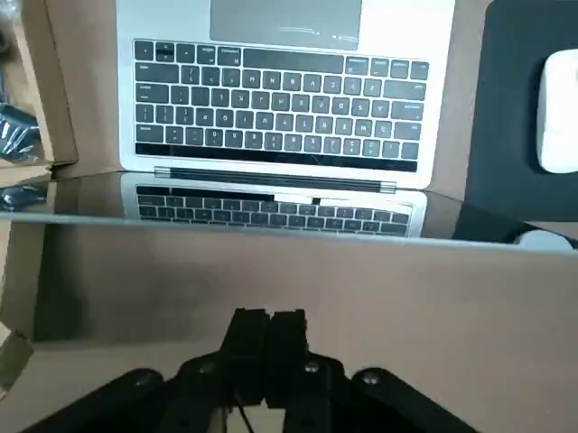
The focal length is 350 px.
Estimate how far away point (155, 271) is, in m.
0.363
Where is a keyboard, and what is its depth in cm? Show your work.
Location: (211, 101)
Opposite edges: (135, 96), (422, 114)
Apparent size = √((422 − 135)² + (114 − 96)²) = 288 px
Real size ≈ 27.3 cm
Distance = focal length × real size / apparent size = 350 × 27.3 / 288 = 33.2 cm
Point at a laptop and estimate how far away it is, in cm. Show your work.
Location: (303, 99)
Opposite edges: (119, 117), (439, 117)
Apparent size = 439 − 119 = 320 px
Real size ≈ 30.5 cm
Distance = focal length × real size / apparent size = 350 × 30.5 / 320 = 33.4 cm
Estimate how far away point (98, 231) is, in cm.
35.4
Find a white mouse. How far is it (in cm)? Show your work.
Location: (556, 137)
Opposite edges: (557, 52), (557, 172)
Apparent size = 172 − 52 = 120 px
Real size ≈ 10.9 cm
Distance = focal length × real size / apparent size = 350 × 10.9 / 120 = 31.8 cm
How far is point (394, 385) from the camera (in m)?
0.096
